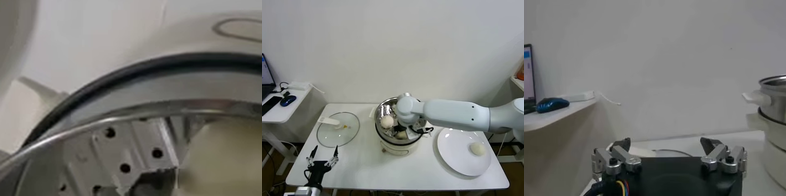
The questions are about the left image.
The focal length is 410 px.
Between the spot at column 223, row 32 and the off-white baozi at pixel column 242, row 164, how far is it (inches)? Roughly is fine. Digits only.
4
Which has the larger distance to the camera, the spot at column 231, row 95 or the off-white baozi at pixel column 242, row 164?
off-white baozi at pixel column 242, row 164
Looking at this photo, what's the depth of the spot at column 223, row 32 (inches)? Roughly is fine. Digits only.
11
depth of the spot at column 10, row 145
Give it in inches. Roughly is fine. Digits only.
11
